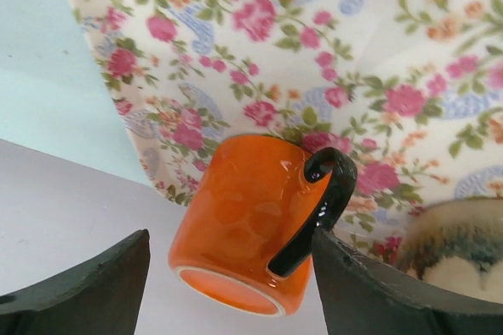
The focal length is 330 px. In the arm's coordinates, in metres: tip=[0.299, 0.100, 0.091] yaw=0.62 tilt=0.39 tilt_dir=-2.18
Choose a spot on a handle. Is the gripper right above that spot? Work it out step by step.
Handle: at (328, 160)
Going straight down, the gripper lands at: (279, 123)
Gap right in the picture ≈ 0.032 m
Gap up in the picture ≈ 0.008 m, ignoring height (the point only appears below the landing spot because of the viewpoint)
Picture right, in the arm's axes = (cos(yaw), sin(yaw)) = (cos(0.62), sin(0.62)) = (0.814, 0.581)
Picture up, in the arm's axes = (-sin(yaw), cos(yaw)) = (-0.581, 0.814)
Move = gap right × picture right + gap up × picture up = 0.032 × (0.814, 0.581) + 0.008 × (-0.581, 0.814) = (0.021, 0.025) m
Target = tip + move = (0.299, 0.100) + (0.021, 0.025) = (0.320, 0.125) m
Length of the move = √(0.021² + 0.025²) = 0.033 m
Lined up (within 0.02 m)? 0.033 ≥ 0.02, so no
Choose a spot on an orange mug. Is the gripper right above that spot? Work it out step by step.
Orange mug: at (240, 250)
Going straight down, the gripper lands at: (279, 123)
Gap right in the picture ≈ 0.004 m
Gap up in the picture ≈ -0.022 m
Picture right, in the arm's axes = (cos(yaw), sin(yaw)) = (cos(0.62), sin(0.62)) = (0.814, 0.581)
Picture up, in the arm's axes = (-sin(yaw), cos(yaw)) = (-0.581, 0.814)
Move = gap right × picture right + gap up × picture up = 0.004 × (0.814, 0.581) + (-0.022) × (-0.581, 0.814) = (0.016, -0.016) m
Target = tip + move = (0.299, 0.100) + (0.016, -0.016) = (0.315, 0.084) m
Length of the move = √(0.016² + (-0.016)²) = 0.023 m
Lined up (within 0.02 m)? 0.023 ≥ 0.02, so no
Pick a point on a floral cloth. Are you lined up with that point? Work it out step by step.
Floral cloth: at (387, 77)
Going straight down, the gripper lands at: (279, 123)
Gap right in the picture ≈ 0.044 m
Gap up in the picture ≈ 0.042 m
Picture right, in the arm's axes = (cos(yaw), sin(yaw)) = (cos(0.62), sin(0.62)) = (0.814, 0.581)
Picture up, in the arm's axes = (-sin(yaw), cos(yaw)) = (-0.581, 0.814)
Move = gap right × picture right + gap up × picture up = 0.044 × (0.814, 0.581) + 0.042 × (-0.581, 0.814) = (0.011, 0.060) m
Target = tip + move = (0.299, 0.100) + (0.011, 0.060) = (0.310, 0.160) m
Length of the move = √(0.011² + 0.060²) = 0.061 m
Lined up (within 0.02 m)? 0.061 ≥ 0.02, so no
